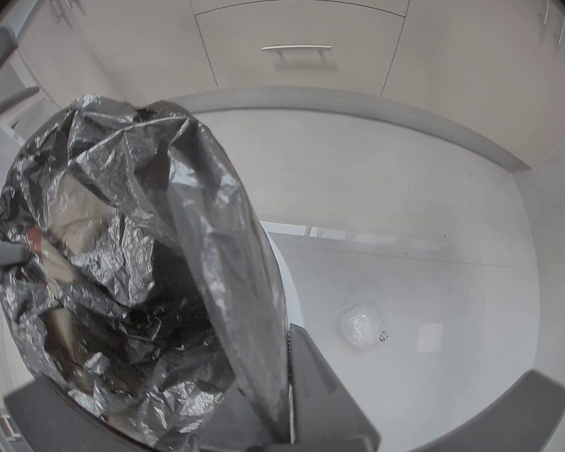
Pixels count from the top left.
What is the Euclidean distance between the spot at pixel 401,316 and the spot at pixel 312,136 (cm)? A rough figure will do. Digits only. 50
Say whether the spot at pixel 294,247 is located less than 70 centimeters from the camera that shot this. Yep
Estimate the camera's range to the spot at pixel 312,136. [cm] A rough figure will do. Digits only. 47
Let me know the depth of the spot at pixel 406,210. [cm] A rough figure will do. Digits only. 38
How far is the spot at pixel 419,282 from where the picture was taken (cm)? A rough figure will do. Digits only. 31
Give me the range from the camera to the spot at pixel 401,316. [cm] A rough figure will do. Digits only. 29
